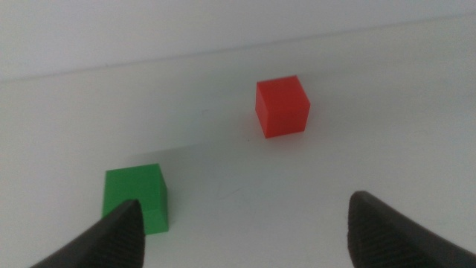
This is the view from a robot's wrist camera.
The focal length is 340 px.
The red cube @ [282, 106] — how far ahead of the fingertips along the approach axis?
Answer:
The red cube @ [282, 106] is 10.8 inches ahead.
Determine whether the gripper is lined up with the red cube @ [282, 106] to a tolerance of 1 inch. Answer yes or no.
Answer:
No.
